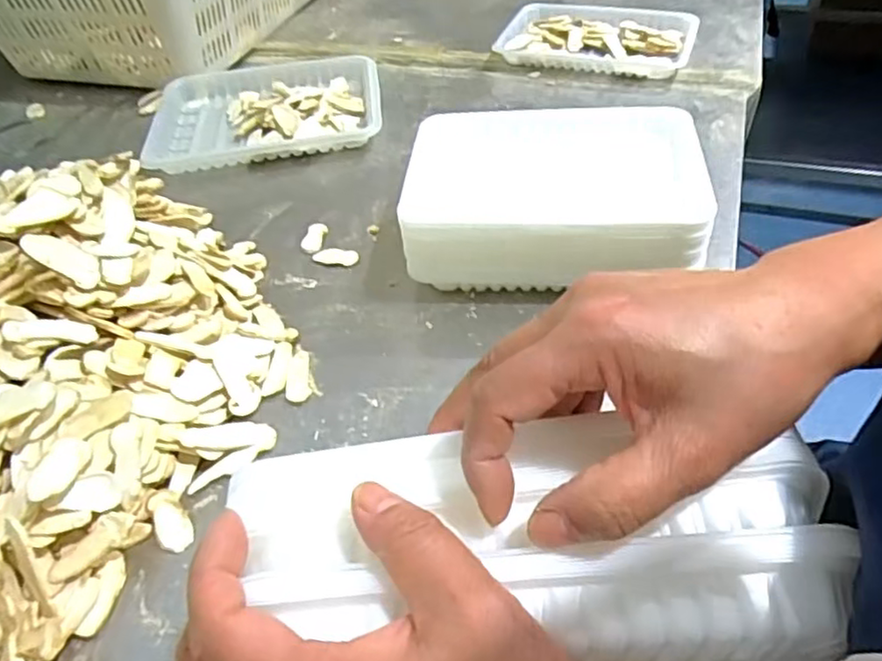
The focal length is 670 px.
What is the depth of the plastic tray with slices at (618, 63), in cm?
86.3
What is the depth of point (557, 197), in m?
0.515
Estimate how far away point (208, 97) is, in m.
0.775
